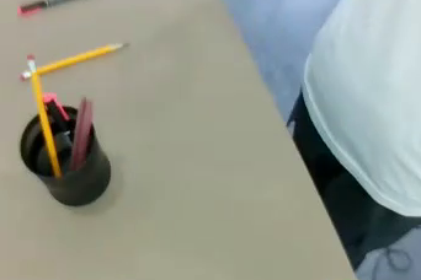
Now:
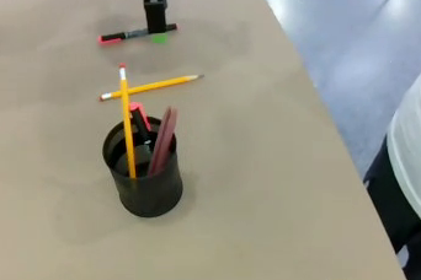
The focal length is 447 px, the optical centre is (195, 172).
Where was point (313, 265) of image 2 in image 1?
[249, 245]
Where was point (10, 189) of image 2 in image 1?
out of view
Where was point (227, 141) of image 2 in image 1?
[155, 116]
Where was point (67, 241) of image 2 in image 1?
[1, 236]
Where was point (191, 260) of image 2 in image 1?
[124, 248]
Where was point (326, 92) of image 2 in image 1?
[274, 27]
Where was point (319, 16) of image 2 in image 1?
out of view
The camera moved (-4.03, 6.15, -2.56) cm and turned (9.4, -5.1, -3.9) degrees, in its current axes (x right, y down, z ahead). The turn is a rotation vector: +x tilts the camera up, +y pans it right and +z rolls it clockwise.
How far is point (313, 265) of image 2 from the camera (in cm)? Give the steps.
Match in image 1: (249, 245)
Lens distortion: too large to triangulate
Estimated depth ≈ 50.6 cm
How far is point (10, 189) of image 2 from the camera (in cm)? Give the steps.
Match in image 1: out of view, so can't triangulate
Estimated depth ≈ 57.8 cm
